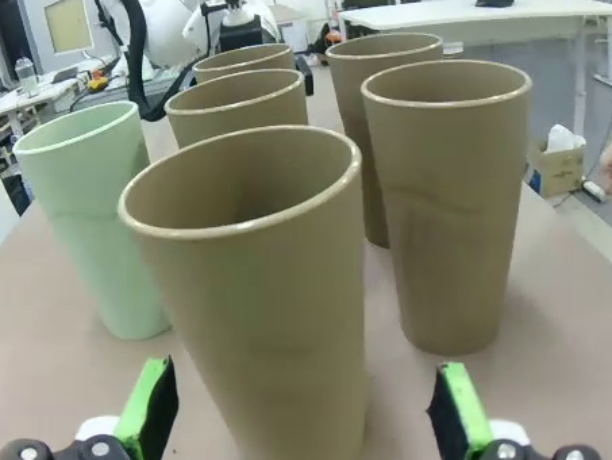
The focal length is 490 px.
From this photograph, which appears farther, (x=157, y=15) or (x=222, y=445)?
(x=157, y=15)

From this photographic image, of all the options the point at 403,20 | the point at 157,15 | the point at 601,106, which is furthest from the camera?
the point at 601,106

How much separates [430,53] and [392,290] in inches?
6.74

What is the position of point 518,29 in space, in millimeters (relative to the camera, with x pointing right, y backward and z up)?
(808, -1590, 741)

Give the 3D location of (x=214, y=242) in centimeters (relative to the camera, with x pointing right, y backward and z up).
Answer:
(-2.6, -13.5, -0.4)

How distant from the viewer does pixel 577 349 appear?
26.7cm

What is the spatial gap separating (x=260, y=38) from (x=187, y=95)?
0.27 m

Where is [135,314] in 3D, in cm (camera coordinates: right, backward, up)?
(-12.1, -32.7, -6.1)

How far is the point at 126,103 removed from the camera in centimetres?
31.4

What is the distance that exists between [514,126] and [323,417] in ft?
0.50

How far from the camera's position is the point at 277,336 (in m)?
0.16

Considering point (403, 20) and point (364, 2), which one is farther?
point (364, 2)

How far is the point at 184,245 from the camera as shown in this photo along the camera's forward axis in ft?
0.45

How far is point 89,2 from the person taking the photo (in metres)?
2.54

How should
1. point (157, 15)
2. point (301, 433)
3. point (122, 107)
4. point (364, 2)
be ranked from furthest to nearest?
point (364, 2), point (157, 15), point (122, 107), point (301, 433)

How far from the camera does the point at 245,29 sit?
530mm

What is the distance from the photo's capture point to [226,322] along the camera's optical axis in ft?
0.50

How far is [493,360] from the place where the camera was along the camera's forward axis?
0.908 feet

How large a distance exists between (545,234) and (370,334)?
0.18m

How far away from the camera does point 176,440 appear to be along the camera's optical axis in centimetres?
25.8

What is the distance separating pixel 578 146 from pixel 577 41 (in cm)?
49.9

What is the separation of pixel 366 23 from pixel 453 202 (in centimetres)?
159.5
